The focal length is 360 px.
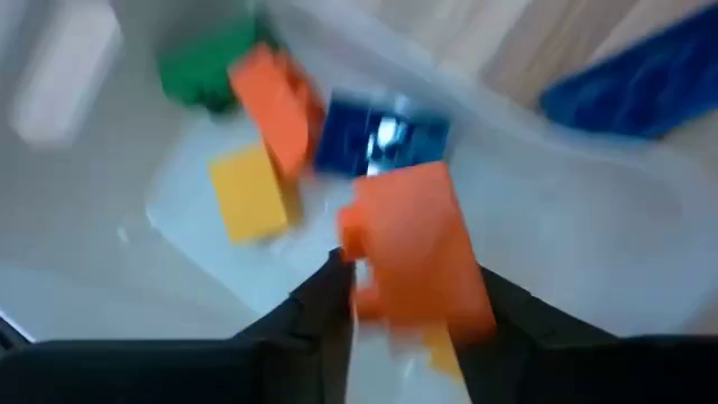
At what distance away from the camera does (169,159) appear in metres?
0.191

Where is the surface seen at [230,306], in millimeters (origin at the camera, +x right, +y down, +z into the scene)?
(-66, 51, 182)

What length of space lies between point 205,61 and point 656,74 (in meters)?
0.172

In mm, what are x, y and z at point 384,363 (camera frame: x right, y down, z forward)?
(11, 75, 173)

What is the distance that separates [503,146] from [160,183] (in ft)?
0.564

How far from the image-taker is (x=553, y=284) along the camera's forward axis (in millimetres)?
159

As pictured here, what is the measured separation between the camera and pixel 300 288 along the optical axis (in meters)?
0.080

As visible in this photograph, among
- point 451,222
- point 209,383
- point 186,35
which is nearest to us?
point 209,383

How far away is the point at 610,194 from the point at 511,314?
120mm

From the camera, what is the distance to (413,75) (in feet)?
0.548

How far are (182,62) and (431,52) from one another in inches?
4.24

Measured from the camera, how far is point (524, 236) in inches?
6.33

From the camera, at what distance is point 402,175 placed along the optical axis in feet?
0.250

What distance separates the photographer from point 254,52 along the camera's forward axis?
0.473ft

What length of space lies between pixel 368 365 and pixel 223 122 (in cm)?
14.0

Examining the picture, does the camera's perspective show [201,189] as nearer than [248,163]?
No

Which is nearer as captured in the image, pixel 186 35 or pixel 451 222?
pixel 451 222

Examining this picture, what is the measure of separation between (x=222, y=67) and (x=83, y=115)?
56 mm

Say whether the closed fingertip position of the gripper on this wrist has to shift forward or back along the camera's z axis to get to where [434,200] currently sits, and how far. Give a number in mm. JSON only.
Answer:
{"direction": "back", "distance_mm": 36}

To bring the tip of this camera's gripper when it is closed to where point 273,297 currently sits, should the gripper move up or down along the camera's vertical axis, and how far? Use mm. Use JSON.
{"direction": "down", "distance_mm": 27}

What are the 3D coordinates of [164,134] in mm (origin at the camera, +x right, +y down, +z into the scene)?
(-100, -36, 183)

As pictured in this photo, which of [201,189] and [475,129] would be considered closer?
[475,129]

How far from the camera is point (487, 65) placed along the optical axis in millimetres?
161

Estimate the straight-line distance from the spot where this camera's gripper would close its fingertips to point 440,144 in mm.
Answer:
55

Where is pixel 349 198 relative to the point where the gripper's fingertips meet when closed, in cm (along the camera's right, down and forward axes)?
(-1.6, -2.3, 6.2)

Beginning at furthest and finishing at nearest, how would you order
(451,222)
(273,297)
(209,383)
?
(273,297) > (451,222) > (209,383)

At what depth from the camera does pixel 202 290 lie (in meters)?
0.182
